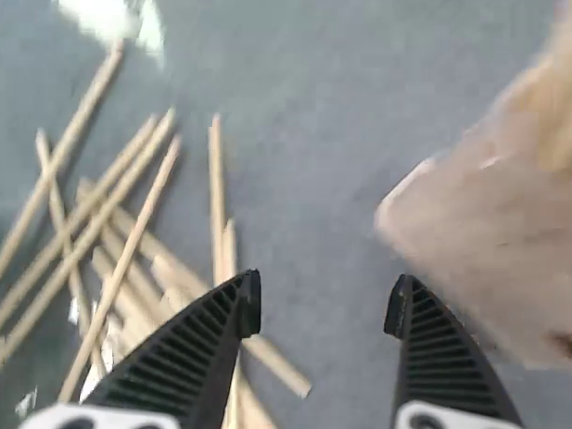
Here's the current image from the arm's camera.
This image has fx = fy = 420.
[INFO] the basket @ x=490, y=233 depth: 17 cm
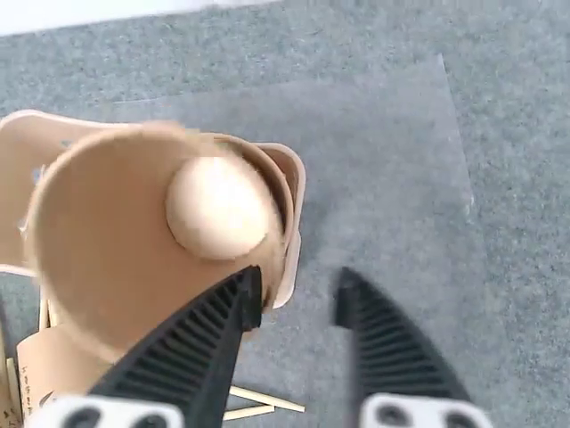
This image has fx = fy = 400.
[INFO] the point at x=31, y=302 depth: 33 cm
